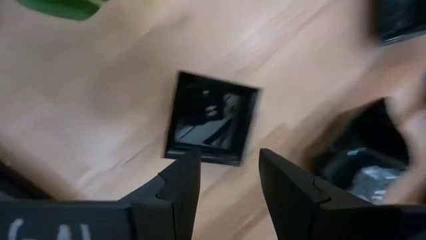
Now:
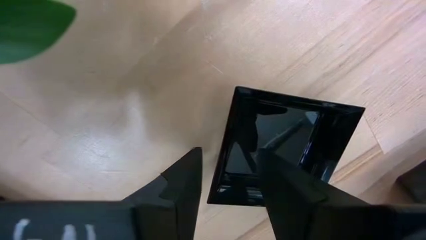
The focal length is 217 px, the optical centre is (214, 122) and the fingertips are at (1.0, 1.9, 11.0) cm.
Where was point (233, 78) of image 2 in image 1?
[181, 67]
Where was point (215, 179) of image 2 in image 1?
[167, 143]
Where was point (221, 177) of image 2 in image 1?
[171, 143]
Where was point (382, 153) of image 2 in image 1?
[288, 129]
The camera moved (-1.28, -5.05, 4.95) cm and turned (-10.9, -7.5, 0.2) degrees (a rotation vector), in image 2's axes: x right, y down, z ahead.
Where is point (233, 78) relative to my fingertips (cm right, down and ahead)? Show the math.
In image 1: (181, 67)
Lens distortion: small
Without the rotation = (181, 67) rotated by (10.9, 7.5, -0.2) degrees = (208, 21)
Disparity in y = 21 - 78 = -57 px
Pixels from centre = 21 - 122 = -101 px
Depth = (focal length * move down - pixels from centre * move ahead) / disparity = (217 * (-5.05) - (-101) * 4.95) / (-57) = (-1095.85 - (-499.95)) / (-57) = -595.9 / (-57) = 10.5 cm
Right of the camera = (x - centre x) * depth / focal length = (233 - 214) * 10.5 / 217 = 0.9 cm
Down from the camera = (y - centre y) * depth / focal length = (78 - 122) * 10.5 / 217 = -2.1 cm
From the fingertips = (right, down, depth) - fingertips = (0.9, -2.1, 10.5) - (1.0, 1.9, 11.0) = (-0.1, -4.0, -0.5) cm
Between the fingers? no
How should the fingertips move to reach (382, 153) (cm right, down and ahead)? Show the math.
In image 1: (288, 129)
Lens distortion: small
Without the rotation = (288, 129) rotated by (10.9, 7.5, -0.2) degrees = (323, 86)
Disparity in y = 86 - 153 = -67 px
Pixels from centre = 86 - 122 = -36 px
Depth = (focal length * move down - pixels from centre * move ahead) / disparity = (217 * (-5.05) - (-36) * 4.95) / (-67) = (-1095.85 - (-178.2)) / (-67) = -917.65 / (-67) = 13.7 cm
Right of the camera ≈ 10.8 cm
Down from the camera ≈ 2.0 cm
From the fingertips = (right, down, depth) - fingertips = (10.8, 2.0, 13.7) - (1.0, 1.9, 11.0) = (9.8, 0.1, 2.7) cm
Between the fingers? no
